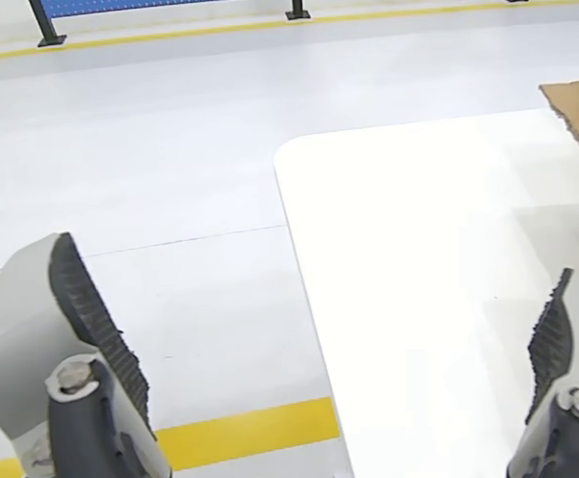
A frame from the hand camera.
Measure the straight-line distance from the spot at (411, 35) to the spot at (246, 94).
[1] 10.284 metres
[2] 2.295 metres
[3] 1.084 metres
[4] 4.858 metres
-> [3]
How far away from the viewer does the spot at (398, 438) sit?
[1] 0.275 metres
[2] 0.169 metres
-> [1]
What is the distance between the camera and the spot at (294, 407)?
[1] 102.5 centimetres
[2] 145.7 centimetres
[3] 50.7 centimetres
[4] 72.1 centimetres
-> [1]
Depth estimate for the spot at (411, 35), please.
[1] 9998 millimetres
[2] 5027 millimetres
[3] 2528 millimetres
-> [3]
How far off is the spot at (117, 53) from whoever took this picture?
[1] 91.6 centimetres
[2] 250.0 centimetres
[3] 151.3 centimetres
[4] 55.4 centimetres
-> [2]
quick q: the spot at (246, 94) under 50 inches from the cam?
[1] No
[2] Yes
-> [1]
